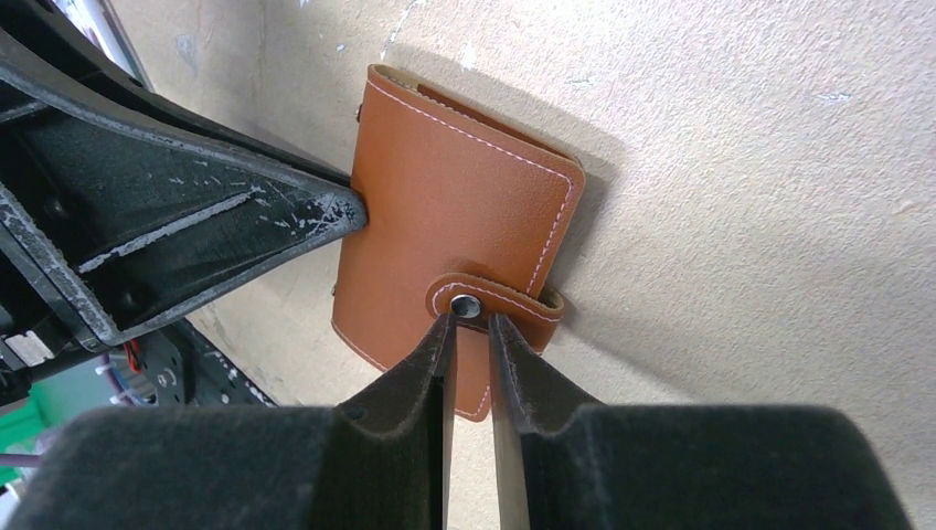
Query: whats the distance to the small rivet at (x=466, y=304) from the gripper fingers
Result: The small rivet at (x=466, y=304) is located 0.007 m from the end effector's fingertips.
